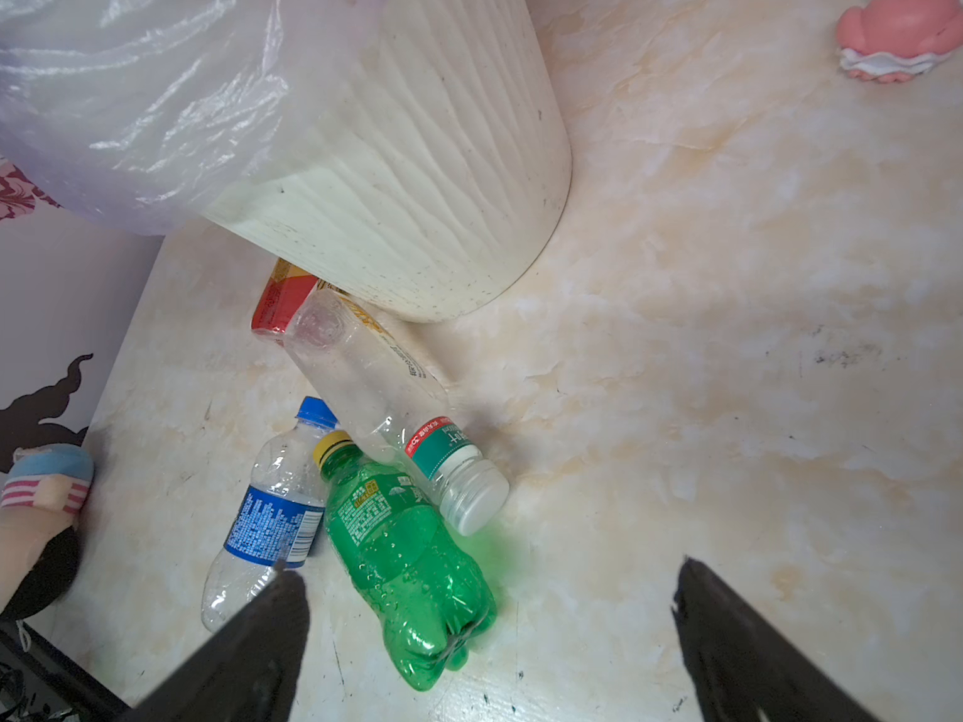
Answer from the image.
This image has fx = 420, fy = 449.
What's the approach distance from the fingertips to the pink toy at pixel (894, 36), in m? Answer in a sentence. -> For the fingertips to be even with the pink toy at pixel (894, 36), the arm must advance 0.215 m.
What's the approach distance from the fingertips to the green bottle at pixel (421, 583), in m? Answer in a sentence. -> For the fingertips to be even with the green bottle at pixel (421, 583), the arm must advance 0.090 m.
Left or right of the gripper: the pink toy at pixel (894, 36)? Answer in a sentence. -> Relative to my fingers, the pink toy at pixel (894, 36) is on my right.
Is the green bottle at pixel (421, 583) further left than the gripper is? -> Yes.
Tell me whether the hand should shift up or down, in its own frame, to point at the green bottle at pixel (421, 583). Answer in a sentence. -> In the tool frame, the vertical direction toward the green bottle at pixel (421, 583) is down.
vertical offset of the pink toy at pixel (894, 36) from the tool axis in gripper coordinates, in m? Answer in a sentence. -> The up/down move of the end effector in its own frame that lines it up with the pink toy at pixel (894, 36) is 0.128 m up.
